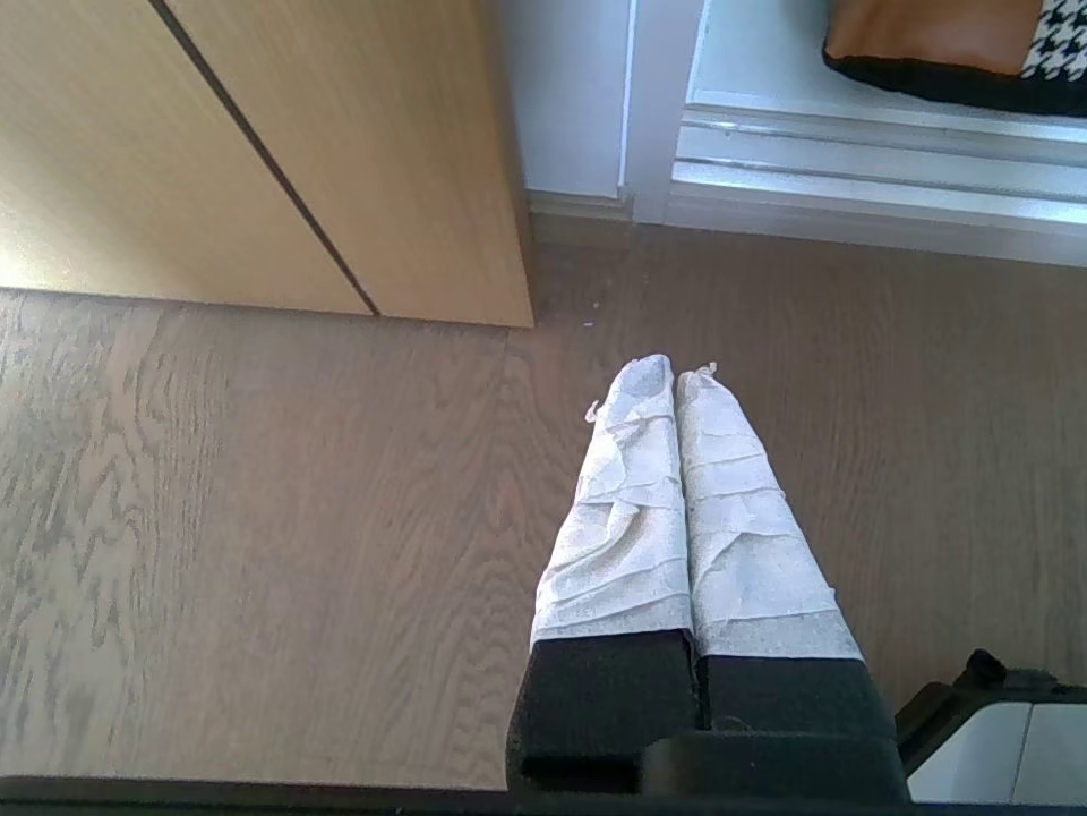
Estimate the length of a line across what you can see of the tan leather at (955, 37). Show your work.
Physical size ≈ 18.4 cm
Edges: (828, 37), (1033, 37)
Size in pixels = 1033 − 828 = 205 px
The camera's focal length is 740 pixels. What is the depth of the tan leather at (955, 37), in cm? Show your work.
Distance from the camera = focal length × physical size ÷ size in pixels = 740 × 18.4 ÷ 205 = 66.4 cm
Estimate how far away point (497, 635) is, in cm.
68.3
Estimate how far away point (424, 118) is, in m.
0.432
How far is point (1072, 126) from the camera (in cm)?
75.2
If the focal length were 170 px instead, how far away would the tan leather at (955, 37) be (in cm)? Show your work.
Distance from the camera = focal length × physical size ÷ size in pixels = 170 × 18.4 ÷ 205 = 15.3 cm
